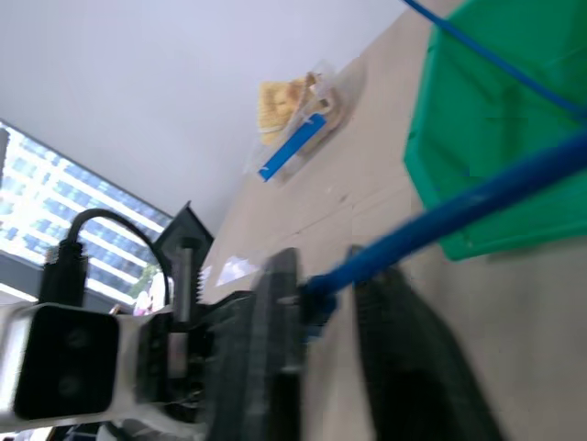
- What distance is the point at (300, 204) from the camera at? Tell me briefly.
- Depth: 48.8 cm.
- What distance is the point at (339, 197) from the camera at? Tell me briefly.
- Depth: 40.1 cm.
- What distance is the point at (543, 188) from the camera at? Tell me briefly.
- Depth: 5.6 cm.
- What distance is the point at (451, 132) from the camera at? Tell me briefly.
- Depth: 20.8 cm.
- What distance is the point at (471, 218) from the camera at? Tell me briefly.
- Depth: 6.2 cm.
